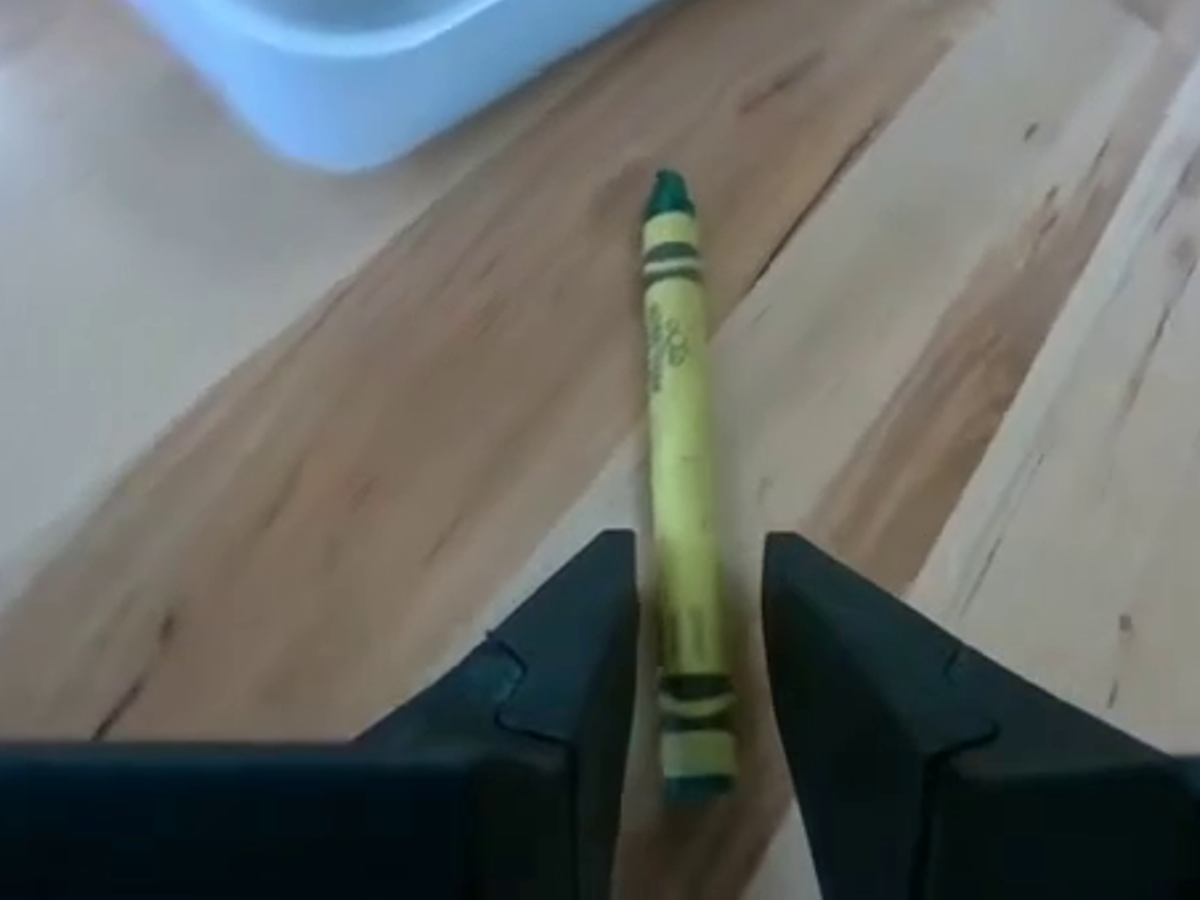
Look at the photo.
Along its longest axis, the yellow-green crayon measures 83 millimeters.
